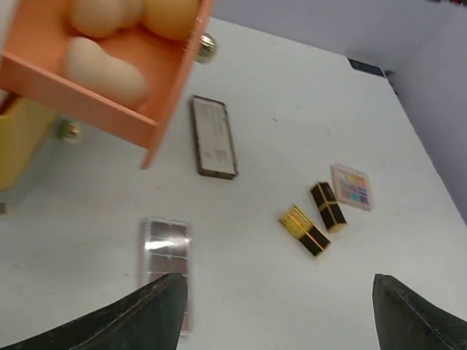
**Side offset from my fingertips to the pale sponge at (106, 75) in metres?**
0.112 m left

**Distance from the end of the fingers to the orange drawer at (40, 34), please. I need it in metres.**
Around 0.247 m

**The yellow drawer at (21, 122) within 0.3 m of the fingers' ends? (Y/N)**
Y

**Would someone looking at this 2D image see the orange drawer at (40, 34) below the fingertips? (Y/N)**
N

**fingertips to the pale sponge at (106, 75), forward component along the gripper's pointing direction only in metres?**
Around 0.157 m

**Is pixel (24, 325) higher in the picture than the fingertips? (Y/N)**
N

